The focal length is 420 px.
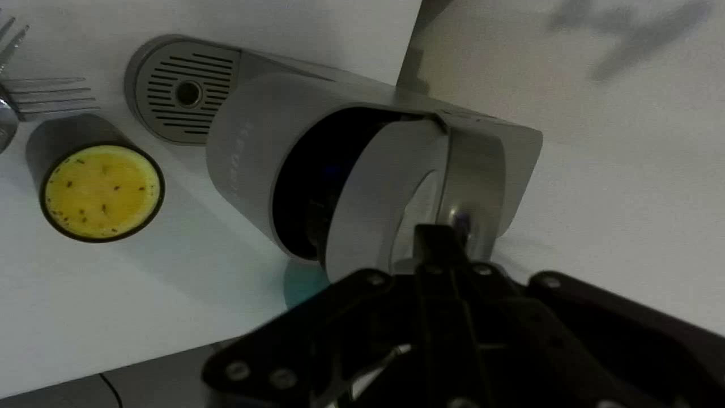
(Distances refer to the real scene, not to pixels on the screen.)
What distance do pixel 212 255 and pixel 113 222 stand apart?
0.679ft

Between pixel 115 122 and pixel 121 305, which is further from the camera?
pixel 121 305

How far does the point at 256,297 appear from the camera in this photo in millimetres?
651

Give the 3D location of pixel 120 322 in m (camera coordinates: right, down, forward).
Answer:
(-0.301, 0.144, 0.517)

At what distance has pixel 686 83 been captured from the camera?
0.61m

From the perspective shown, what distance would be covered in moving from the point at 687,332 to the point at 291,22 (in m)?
0.49

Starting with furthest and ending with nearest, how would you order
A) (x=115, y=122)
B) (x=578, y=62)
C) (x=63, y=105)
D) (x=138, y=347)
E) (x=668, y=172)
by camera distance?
(x=578, y=62)
(x=668, y=172)
(x=138, y=347)
(x=115, y=122)
(x=63, y=105)

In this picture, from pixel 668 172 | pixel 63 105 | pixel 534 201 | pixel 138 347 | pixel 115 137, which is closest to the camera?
pixel 63 105

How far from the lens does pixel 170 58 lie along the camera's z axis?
1.317ft

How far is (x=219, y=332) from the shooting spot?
0.63 meters

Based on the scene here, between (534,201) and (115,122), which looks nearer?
(115,122)

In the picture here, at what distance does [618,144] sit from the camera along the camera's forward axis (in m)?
0.68

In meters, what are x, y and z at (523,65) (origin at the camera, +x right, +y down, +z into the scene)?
(0.299, -0.263, 0.776)

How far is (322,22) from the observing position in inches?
20.31

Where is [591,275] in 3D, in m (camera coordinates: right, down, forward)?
(0.397, 0.120, 0.723)

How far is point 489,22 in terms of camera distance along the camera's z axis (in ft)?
2.68

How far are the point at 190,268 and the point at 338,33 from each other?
36.4 cm

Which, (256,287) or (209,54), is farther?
(256,287)

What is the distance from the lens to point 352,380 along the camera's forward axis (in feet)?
0.37

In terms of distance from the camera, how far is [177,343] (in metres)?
0.59

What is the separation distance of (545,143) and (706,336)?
0.72 m

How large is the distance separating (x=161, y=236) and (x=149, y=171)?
164 mm

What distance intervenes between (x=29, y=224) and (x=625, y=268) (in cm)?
81.1
